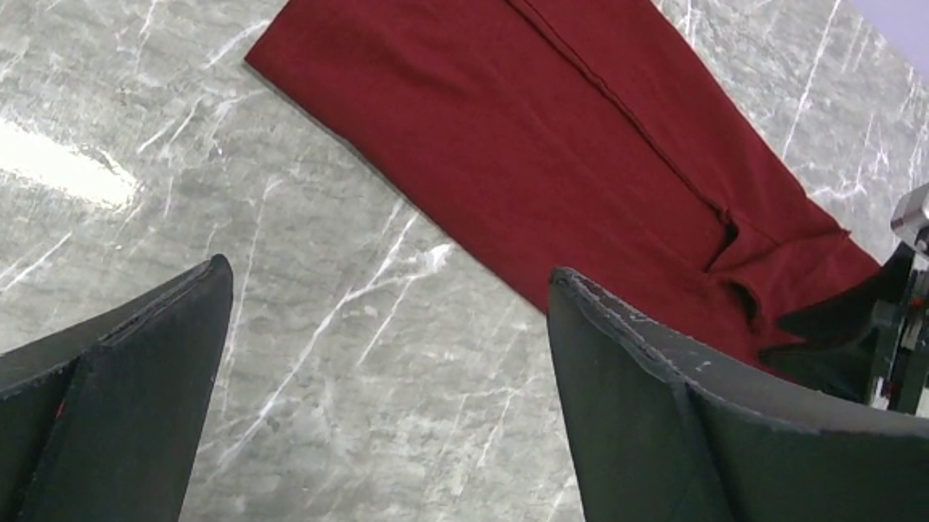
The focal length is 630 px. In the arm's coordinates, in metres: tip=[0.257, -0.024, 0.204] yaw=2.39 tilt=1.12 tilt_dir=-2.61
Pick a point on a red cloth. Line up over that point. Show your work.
Red cloth: at (470, 37)
Spot straight below the gripper: (203, 289)
Gap right in the image: about 0.155 m
Gap up in the image: about 0.167 m
Image right, in the arm's axes = (cos(yaw), sin(yaw)) = (cos(2.39), sin(2.39)) = (-0.731, 0.683)
Image up, in the arm's axes = (-sin(yaw), cos(yaw)) = (-0.683, -0.731)
Move = gap right * image right + gap up * image up = 0.155 * (-0.731, 0.683) + 0.167 * (-0.683, -0.731) = (-0.227, -0.016) m
New position = tip + move = (0.257, -0.024) + (-0.227, -0.016) = (0.030, -0.040) m
Length of the move = sqrt((-0.227)^2 + (-0.016)^2) = 0.228 m
Lined up to begin with (within 0.02 m)? 0.228 >= 0.02, so no
